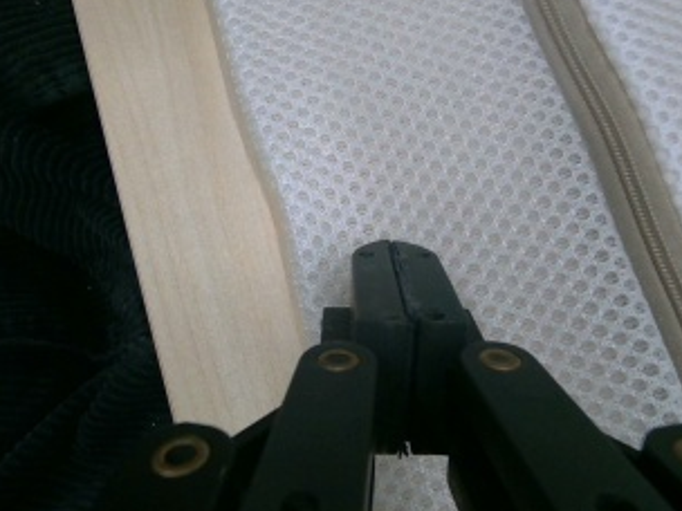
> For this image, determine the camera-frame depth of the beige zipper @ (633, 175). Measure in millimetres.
111 millimetres
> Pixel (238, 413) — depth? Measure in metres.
0.113 metres
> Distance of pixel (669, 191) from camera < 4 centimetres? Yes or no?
no
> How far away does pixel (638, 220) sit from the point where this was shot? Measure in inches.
4.3 inches
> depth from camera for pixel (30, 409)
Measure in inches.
5.8 inches
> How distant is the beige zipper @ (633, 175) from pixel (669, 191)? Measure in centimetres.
0.8 centimetres
